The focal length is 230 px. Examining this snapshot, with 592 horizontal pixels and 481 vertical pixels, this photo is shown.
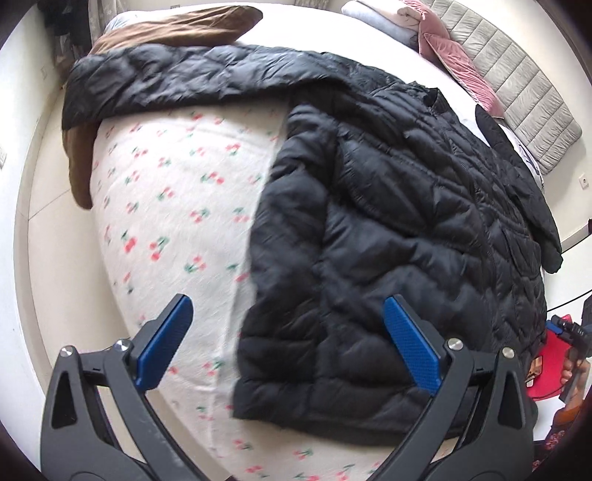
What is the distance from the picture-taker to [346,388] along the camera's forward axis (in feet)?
0.384

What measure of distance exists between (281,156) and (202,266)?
0.351ft

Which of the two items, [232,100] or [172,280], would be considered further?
[232,100]

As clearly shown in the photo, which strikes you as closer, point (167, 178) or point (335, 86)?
point (167, 178)

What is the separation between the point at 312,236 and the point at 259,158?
86mm

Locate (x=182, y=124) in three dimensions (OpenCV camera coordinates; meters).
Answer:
(-0.104, -0.111, 0.185)

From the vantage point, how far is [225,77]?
8.35 inches

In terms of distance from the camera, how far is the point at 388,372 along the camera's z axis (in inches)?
4.78

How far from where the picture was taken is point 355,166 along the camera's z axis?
18.4 cm

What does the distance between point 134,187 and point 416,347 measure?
20.4 centimetres

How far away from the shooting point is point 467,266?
0.164m

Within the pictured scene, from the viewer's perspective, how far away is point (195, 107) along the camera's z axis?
0.652 ft

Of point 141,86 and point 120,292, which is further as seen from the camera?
point 141,86

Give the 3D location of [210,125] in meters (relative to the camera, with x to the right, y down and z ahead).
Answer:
(-0.076, -0.109, 0.193)

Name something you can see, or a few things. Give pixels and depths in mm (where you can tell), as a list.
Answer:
- grey padded headboard (525, 96)
- cherry-print bed sheet (166, 207): 146 mm
- black quilted puffer jacket (399, 207): 179 mm
- brown blanket (174, 33)

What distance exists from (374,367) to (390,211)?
12.3cm

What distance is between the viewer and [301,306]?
13.5 centimetres

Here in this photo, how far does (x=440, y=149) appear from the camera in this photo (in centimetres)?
25.6
